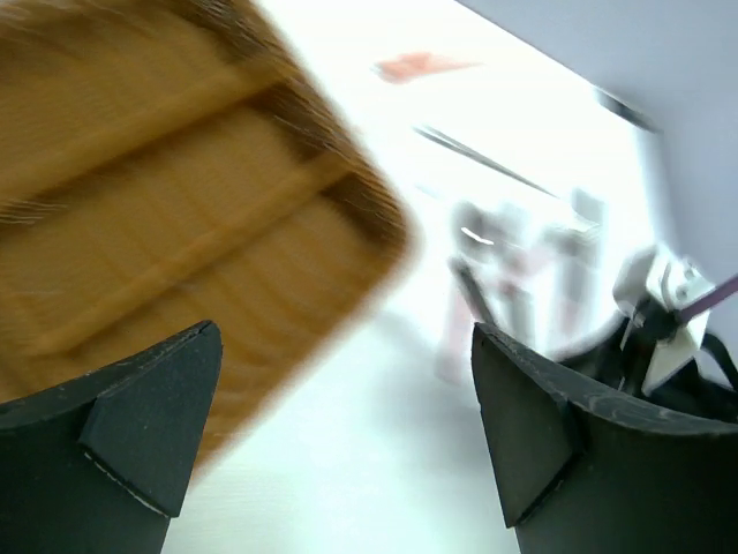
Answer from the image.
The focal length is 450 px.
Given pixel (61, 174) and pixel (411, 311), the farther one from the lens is pixel (411, 311).
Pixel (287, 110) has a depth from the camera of fifteen inches.
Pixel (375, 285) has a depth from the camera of fourteen inches.
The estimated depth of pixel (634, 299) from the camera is ten inches.
